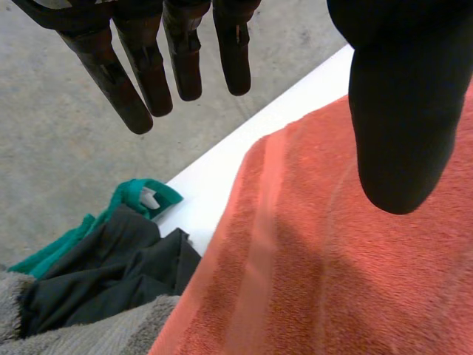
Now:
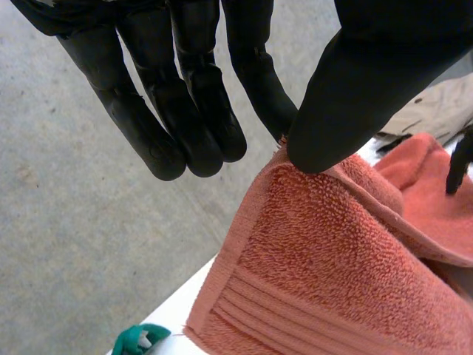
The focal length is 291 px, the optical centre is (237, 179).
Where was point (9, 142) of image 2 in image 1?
out of view
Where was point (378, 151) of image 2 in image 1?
out of view
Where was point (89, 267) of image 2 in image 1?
[87, 124]
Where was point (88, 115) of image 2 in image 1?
out of view
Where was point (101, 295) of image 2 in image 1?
[105, 159]
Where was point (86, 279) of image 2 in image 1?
[84, 138]
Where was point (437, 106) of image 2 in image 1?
out of view
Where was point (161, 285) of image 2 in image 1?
[174, 155]
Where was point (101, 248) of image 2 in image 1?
[100, 103]
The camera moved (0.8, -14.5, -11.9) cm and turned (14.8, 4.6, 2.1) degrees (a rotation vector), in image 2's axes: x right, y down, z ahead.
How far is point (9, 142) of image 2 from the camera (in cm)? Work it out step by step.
Same point in image 1: out of view, so can't triangulate
Depth by eye ~ 56.2 cm
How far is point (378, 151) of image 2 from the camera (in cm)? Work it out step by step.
Same point in image 1: out of view, so can't triangulate
Depth by eye ~ 69.8 cm
